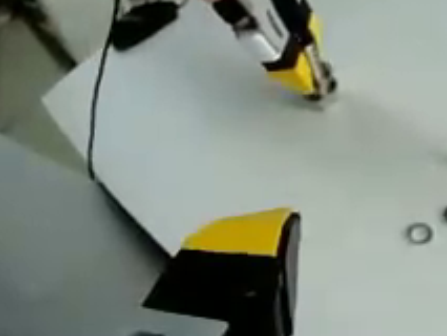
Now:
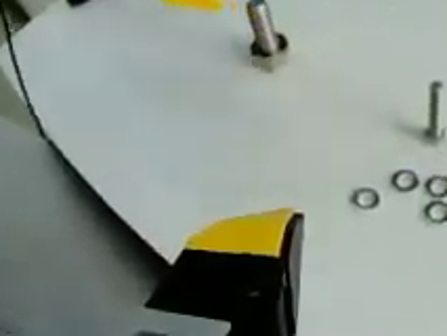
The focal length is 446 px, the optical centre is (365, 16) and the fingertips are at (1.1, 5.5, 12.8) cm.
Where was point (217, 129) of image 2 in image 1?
[268, 168]
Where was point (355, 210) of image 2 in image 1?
[408, 244]
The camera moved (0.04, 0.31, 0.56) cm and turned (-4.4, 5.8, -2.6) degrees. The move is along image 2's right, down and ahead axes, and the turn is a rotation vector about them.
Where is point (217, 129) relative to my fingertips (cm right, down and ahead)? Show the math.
Match in image 1: (268, 168)
Lens distortion: too large to triangulate
Depth ≈ 33.5 cm
Right of the camera ≈ -11.9 cm
Down from the camera ≈ 9.0 cm
Offset = (right, down, depth) - fingertips = (-11.9, 9.0, 33.5) - (1.1, 5.5, 12.8) = (-13.0, 3.5, 20.7) cm
If I closed now, would that point be between the fingertips? no
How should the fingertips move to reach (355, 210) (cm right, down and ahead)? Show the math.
Match in image 1: (408, 244)
Lens distortion: too large to triangulate
Depth ≈ 27.4 cm
Right of the camera ≈ -0.7 cm
Down from the camera ≈ 12.8 cm
Offset = (right, down, depth) - fingertips = (-0.7, 12.8, 27.4) - (1.1, 5.5, 12.8) = (-1.8, 7.3, 14.6) cm
If I closed now, would that point be between the fingertips? no
